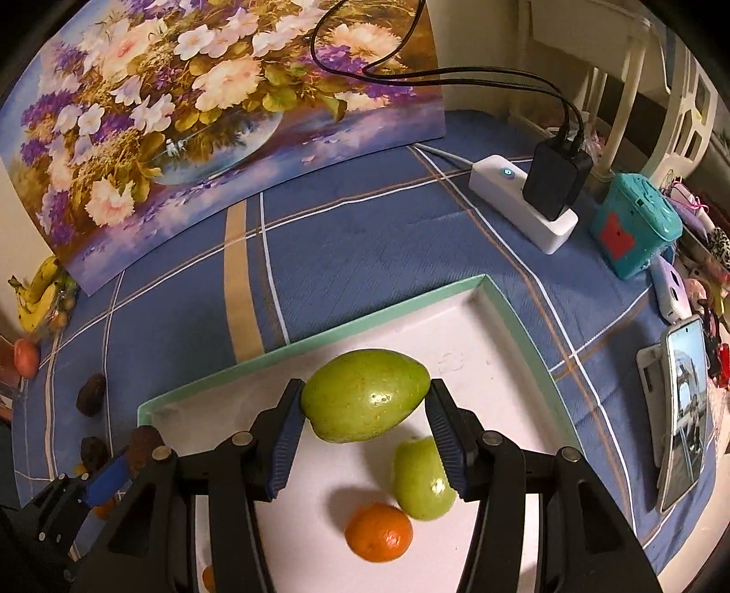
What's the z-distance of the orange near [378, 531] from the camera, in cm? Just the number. 11.5
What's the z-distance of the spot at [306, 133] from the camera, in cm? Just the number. 26.6
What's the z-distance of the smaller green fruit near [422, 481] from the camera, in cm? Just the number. 12.1
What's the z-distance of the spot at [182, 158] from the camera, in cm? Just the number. 23.2
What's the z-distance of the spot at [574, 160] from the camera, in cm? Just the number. 14.2
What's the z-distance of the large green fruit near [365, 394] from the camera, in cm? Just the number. 9.8
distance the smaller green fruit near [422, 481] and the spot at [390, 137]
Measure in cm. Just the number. 34.9
